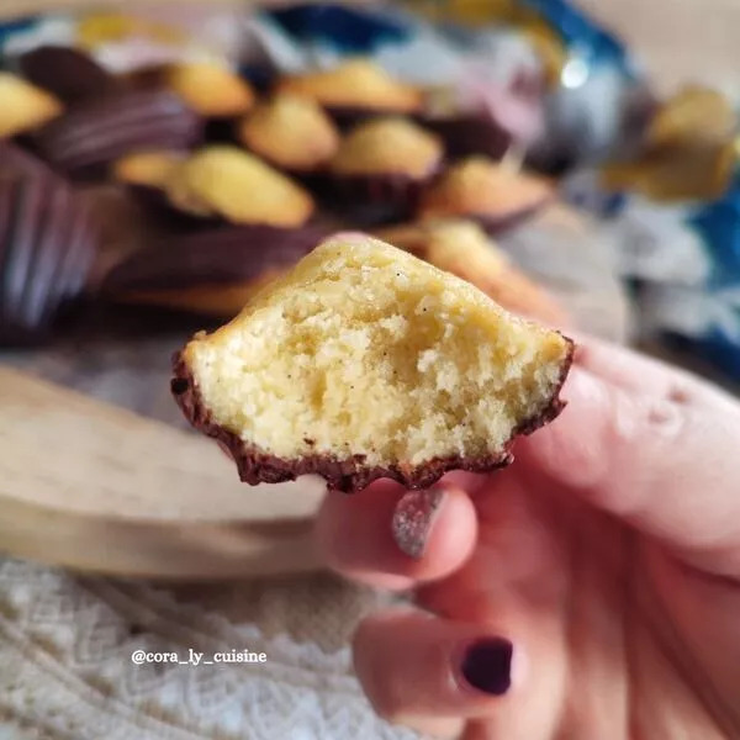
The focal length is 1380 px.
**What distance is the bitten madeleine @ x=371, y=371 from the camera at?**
Close to 16.4cm.

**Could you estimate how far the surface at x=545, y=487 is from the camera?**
23.3cm.

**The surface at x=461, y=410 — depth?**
The camera is 16.3cm from the surface at x=461, y=410.

